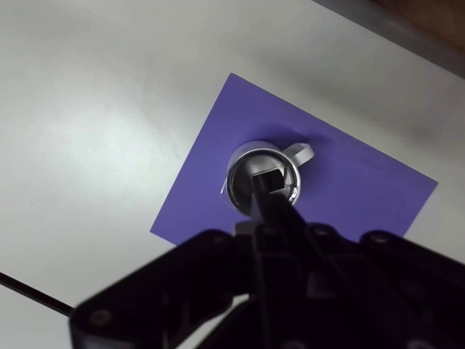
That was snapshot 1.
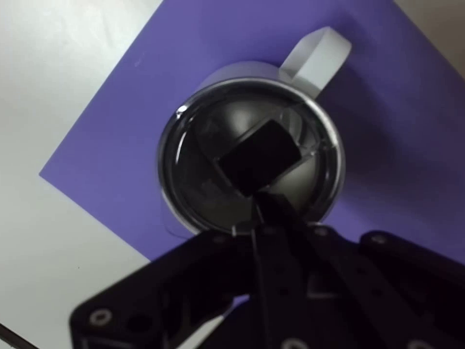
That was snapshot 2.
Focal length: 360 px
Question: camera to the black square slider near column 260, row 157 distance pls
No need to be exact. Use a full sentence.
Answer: The z-distance from the camera to the black square slider near column 260, row 157 is 0.17 meters.

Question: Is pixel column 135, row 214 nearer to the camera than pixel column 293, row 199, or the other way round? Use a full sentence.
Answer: Out of pixel column 293, row 199 and pixel column 135, row 214, closest to the camera is pixel column 293, row 199.

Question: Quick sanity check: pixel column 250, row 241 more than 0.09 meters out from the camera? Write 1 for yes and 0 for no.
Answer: 1

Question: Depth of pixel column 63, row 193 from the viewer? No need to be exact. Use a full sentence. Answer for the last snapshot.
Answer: From where the picture was taken, pixel column 63, row 193 is about 0.29 meters away.

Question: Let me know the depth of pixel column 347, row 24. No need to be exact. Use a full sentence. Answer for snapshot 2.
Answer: Measured from the camera, pixel column 347, row 24 is 0.23 meters away.

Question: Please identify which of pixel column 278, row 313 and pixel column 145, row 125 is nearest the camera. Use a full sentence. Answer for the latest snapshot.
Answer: Pixel column 278, row 313 and pixel column 145, row 125 differ in depth, and the closer of them is pixel column 278, row 313.

